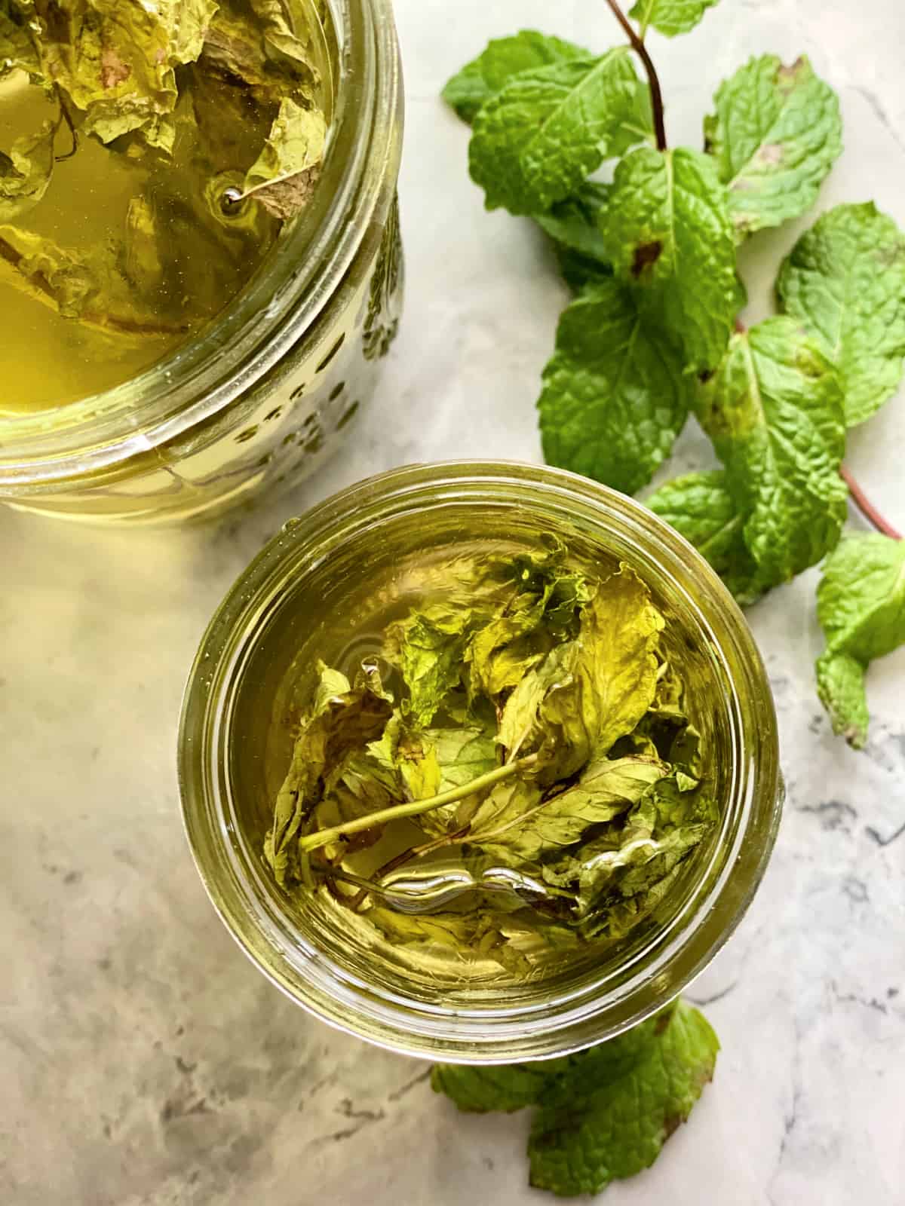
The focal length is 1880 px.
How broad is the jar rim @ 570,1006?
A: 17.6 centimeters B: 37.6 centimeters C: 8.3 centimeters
C
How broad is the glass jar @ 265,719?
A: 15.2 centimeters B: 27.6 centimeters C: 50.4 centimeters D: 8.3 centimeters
D
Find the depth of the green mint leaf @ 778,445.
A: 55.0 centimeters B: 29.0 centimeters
B
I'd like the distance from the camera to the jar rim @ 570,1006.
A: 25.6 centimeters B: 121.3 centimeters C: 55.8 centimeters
A
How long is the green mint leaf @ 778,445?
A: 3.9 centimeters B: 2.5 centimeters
A
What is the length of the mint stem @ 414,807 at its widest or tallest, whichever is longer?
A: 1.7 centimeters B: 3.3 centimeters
B
